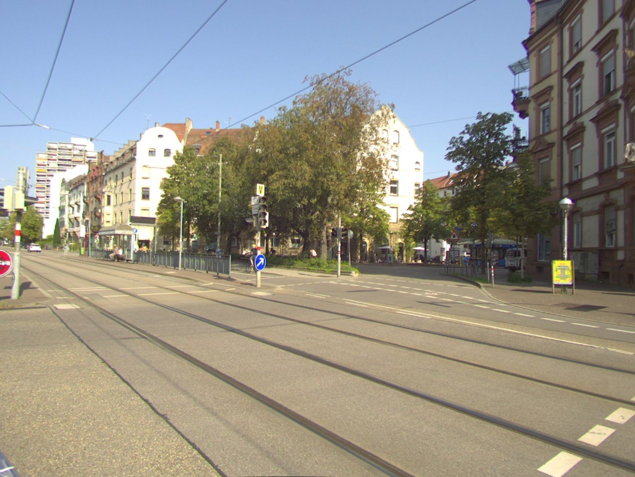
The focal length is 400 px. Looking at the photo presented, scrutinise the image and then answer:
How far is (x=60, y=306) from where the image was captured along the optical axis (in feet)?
28.0

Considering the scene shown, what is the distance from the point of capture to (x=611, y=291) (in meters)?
16.0

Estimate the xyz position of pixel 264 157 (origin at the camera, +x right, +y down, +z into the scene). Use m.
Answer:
(-4.33, -6.39, 31.95)

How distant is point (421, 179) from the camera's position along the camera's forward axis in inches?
2212

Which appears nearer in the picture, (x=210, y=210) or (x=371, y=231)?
(x=210, y=210)

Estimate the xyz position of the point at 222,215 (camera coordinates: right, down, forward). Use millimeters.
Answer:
(-9552, -2280, 39011)

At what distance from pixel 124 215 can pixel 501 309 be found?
66.9 meters

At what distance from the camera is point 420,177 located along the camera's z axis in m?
56.2

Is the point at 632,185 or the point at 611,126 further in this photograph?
the point at 611,126

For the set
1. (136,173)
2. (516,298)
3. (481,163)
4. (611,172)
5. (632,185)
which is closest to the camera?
(516,298)

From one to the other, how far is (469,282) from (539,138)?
1186cm

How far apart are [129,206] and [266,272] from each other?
46.9 meters

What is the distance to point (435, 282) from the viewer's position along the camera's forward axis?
2037cm

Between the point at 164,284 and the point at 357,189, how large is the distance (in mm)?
14989

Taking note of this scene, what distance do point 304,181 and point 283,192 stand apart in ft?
5.57

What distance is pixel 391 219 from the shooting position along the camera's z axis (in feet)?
179

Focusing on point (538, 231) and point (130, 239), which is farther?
point (130, 239)

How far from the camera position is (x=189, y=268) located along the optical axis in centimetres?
2146

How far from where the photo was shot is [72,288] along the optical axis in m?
12.7

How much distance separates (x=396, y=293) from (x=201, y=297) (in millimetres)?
6680

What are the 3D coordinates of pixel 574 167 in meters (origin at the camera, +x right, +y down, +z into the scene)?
(14.94, -4.02, 24.38)

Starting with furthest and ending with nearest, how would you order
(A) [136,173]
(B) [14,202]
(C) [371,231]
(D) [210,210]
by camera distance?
(A) [136,173] > (C) [371,231] > (D) [210,210] > (B) [14,202]

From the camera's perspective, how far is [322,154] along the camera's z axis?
26.3 m
